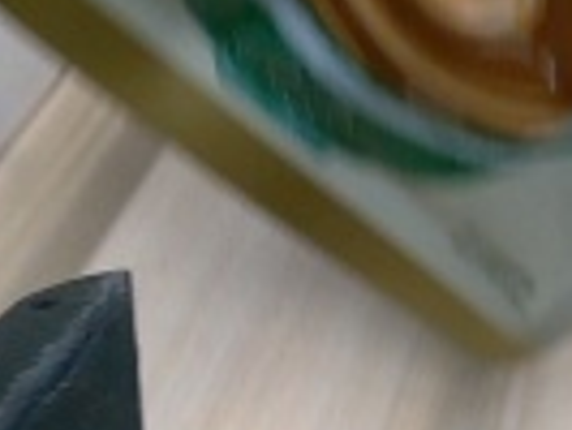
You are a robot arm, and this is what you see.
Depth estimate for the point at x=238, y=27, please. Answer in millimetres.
134 millimetres
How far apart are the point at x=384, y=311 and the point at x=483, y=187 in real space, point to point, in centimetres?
6 centimetres
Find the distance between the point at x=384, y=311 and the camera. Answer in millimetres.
192 millimetres
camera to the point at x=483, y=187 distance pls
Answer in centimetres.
14 centimetres
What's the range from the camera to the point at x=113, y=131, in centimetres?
22 centimetres
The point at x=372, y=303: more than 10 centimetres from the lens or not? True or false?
True
